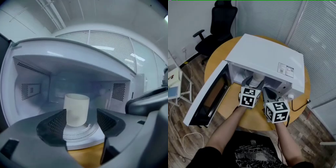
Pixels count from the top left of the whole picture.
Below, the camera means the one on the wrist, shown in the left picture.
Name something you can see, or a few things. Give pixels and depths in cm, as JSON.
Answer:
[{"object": "white cup", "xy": [75, 110], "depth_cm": 12.5}]

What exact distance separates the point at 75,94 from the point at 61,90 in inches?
6.79

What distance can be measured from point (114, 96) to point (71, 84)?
25.7 centimetres

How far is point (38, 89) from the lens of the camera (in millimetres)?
200

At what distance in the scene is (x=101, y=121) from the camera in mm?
73

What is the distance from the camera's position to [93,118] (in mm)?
193

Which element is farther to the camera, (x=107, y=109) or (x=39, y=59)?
(x=107, y=109)

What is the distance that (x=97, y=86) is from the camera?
27.5 centimetres

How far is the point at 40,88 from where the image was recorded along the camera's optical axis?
213 mm

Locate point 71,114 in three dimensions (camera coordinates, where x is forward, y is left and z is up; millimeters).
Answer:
(124, 33, -87)

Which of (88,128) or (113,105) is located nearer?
(88,128)

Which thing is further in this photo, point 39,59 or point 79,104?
point 79,104

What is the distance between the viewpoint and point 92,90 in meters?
0.323

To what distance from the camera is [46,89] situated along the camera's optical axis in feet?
0.835

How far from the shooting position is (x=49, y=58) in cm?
6.3

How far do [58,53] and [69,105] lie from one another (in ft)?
0.402

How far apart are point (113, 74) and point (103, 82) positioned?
0.128 metres

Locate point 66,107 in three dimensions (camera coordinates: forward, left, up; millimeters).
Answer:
(130, 49, -66)
